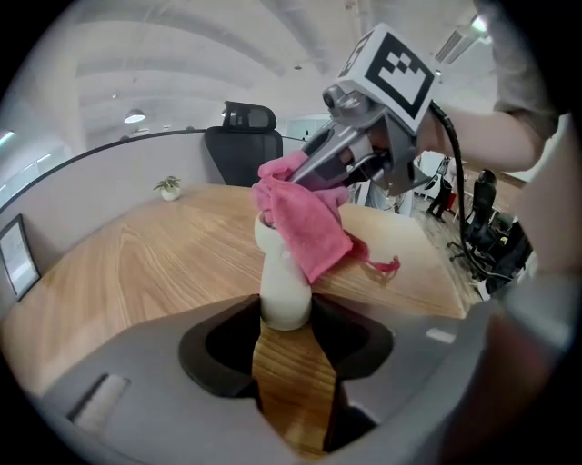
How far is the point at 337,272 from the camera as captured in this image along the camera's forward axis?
0.145m

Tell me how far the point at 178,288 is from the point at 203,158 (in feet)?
2.181

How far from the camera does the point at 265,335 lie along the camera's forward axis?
9.1 cm

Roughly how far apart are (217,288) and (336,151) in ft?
0.570

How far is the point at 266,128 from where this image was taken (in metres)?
0.730

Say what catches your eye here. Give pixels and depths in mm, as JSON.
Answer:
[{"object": "handle", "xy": [285, 281], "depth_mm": 101}]

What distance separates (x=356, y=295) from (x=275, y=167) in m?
0.160

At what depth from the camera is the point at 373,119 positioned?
3.06 inches

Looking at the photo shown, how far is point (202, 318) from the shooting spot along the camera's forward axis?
57 millimetres

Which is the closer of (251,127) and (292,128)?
(251,127)

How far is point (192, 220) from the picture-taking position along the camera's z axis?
0.255m

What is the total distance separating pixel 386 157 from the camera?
107 millimetres

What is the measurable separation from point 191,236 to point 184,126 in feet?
23.223

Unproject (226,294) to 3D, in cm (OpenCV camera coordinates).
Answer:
(-6.1, 6.5, 12.3)

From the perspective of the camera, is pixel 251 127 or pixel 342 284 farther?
pixel 251 127

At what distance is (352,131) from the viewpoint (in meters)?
0.094

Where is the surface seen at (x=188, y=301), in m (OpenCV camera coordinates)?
(-0.100, 0.072, 0.111)

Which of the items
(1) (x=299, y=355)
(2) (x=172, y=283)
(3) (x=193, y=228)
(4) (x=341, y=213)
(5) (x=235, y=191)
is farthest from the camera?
(5) (x=235, y=191)
